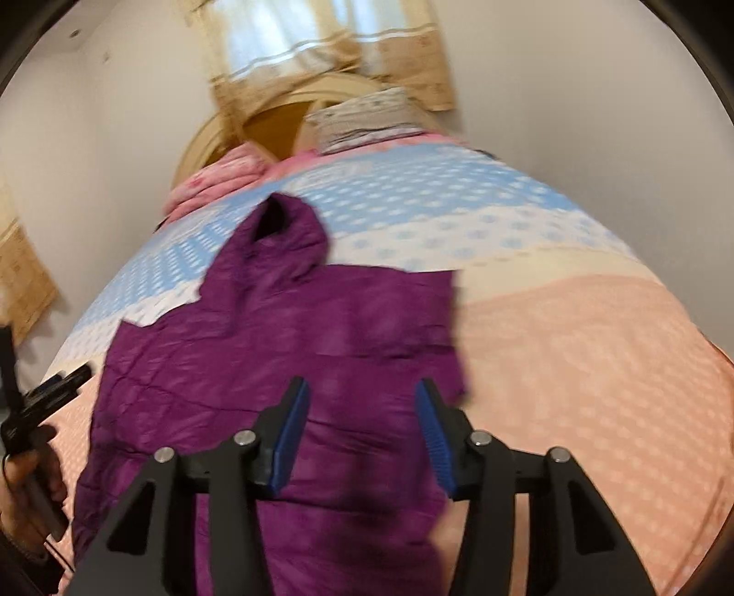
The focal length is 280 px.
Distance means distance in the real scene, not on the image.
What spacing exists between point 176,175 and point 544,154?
2.48 metres

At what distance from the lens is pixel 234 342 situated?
298mm

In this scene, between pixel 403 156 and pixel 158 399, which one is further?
pixel 403 156

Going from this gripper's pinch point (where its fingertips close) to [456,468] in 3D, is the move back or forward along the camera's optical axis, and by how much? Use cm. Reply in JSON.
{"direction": "back", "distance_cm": 6.4}

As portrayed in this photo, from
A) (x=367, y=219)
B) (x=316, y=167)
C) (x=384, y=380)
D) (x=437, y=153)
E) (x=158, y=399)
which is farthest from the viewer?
(x=316, y=167)

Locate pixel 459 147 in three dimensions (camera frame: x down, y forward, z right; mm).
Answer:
(-621, 882, 383)

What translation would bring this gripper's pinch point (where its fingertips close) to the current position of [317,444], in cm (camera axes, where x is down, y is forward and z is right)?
(5.5, 4.7, -2.9)

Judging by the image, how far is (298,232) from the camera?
455 millimetres

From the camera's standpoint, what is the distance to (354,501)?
142 millimetres

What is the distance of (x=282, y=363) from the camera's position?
258 millimetres

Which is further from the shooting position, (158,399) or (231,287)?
(231,287)

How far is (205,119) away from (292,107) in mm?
599

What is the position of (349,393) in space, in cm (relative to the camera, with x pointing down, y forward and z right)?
(6.1, 20.4, -0.7)

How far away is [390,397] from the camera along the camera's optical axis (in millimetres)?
192

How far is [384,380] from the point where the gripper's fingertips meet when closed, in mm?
81

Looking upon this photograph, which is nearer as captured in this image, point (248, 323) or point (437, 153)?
point (248, 323)

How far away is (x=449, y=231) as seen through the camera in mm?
418

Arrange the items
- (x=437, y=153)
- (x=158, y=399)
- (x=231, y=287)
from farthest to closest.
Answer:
1. (x=437, y=153)
2. (x=231, y=287)
3. (x=158, y=399)

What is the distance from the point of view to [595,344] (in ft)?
0.65

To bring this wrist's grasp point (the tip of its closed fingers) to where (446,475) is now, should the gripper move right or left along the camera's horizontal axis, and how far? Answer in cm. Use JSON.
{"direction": "right", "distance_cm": 2.4}

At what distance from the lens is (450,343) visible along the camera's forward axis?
21.9 cm

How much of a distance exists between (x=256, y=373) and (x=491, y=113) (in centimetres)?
197.6

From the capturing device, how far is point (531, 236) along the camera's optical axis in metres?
0.35

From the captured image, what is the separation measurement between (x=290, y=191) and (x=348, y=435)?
83.3 centimetres

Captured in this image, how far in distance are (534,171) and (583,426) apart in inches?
78.48

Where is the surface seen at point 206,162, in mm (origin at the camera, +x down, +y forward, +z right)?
(-989, 1477, -1005)

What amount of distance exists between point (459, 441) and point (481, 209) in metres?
0.48
